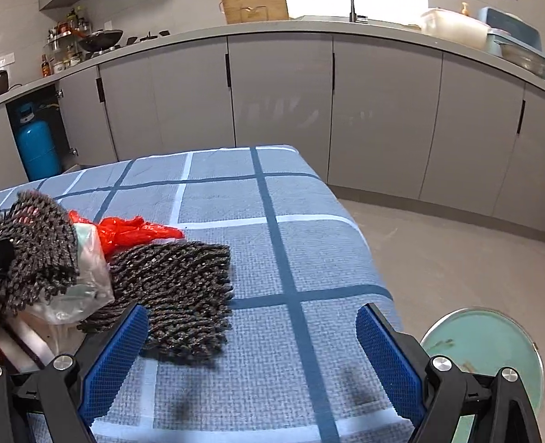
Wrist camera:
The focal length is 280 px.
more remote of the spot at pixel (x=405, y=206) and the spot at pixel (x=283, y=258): the spot at pixel (x=405, y=206)
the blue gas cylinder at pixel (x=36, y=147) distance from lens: 128.5 centimetres
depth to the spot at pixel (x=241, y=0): 112.7 centimetres
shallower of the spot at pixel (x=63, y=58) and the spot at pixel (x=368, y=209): the spot at pixel (x=368, y=209)
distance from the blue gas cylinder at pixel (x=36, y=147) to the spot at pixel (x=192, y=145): 114.9 centimetres
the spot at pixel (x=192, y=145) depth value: 130.0 centimetres
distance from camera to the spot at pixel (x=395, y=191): 113.9 centimetres
